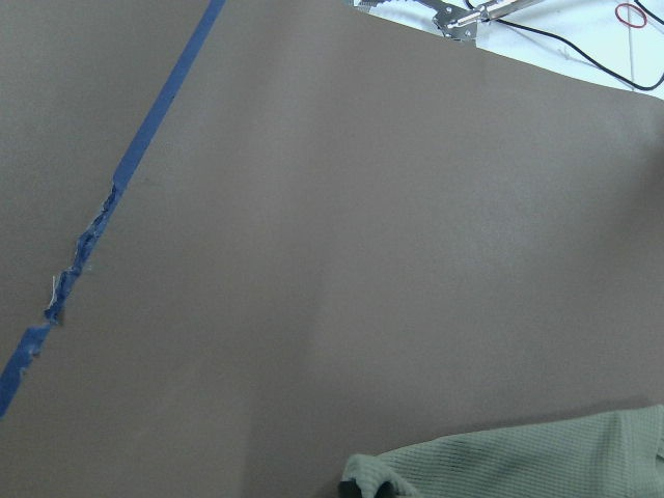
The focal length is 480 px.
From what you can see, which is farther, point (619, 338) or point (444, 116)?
point (444, 116)

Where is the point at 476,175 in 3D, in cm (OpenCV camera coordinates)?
(9.5, -5.0, 31.8)

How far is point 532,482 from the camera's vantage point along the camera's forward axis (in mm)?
241

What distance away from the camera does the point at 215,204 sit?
0.279 metres

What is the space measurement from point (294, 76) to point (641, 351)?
278 millimetres

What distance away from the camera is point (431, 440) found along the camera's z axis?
0.792 ft

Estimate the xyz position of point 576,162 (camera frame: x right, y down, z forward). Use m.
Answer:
(0.170, -0.063, 0.337)

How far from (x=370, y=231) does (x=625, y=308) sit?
0.162 meters

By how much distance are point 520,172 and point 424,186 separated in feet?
0.231

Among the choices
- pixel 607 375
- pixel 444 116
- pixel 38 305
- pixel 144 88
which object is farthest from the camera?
pixel 444 116

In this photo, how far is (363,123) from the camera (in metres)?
0.322

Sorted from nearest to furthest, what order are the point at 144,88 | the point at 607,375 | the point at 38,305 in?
1. the point at 38,305
2. the point at 607,375
3. the point at 144,88

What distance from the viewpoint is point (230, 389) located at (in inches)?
9.34

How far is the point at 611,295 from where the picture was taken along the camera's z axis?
295 mm

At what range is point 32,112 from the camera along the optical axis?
0.287 metres

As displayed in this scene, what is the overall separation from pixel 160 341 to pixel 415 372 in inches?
5.21

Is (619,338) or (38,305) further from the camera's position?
(619,338)

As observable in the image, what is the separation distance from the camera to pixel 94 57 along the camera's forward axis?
311 mm

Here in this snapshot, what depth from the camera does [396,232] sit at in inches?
11.43

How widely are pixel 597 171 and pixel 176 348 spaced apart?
0.298 m

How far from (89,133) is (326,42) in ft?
0.569

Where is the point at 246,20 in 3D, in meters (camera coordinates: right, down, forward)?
(-0.062, -0.166, 0.346)

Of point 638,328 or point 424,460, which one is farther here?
point 638,328
